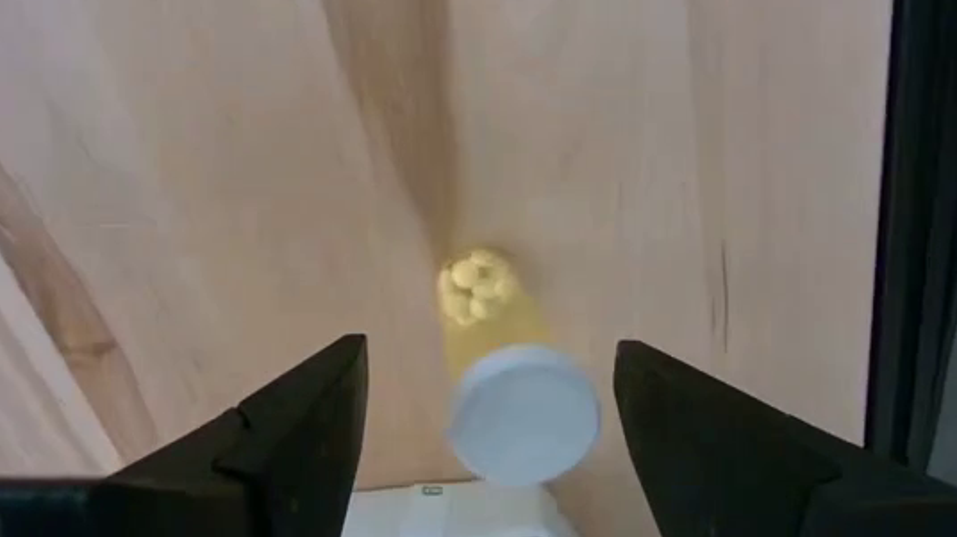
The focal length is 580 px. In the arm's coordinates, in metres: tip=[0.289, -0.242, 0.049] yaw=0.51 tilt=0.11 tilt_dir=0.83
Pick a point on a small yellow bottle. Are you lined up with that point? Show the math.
Small yellow bottle: pixel (524, 413)
Going straight down, the gripper lands at: (500, 369)
Error right in the picture: about 0.002 m
Error up in the picture: about -0.002 m
Picture right, in the arm's axes = (cos(yaw), sin(yaw)) = (cos(0.51), sin(0.51)) = (0.873, 0.488)
Picture up, in the arm's axes = (-sin(yaw), cos(yaw)) = (-0.488, 0.873)
Move = error right * picture right + error up * picture up = 0.002 * (0.873, 0.488) + (-0.002) * (-0.488, 0.873) = (0.003, -0.001) m
New position = tip + move = (0.289, -0.242) + (0.003, -0.001) = (0.292, -0.243) m
Distance to move = sqrt(0.003^2 + (-0.001)^2) = 0.003 m
Lined up (within 0.02 m)? 0.003 < 0.02, so yes
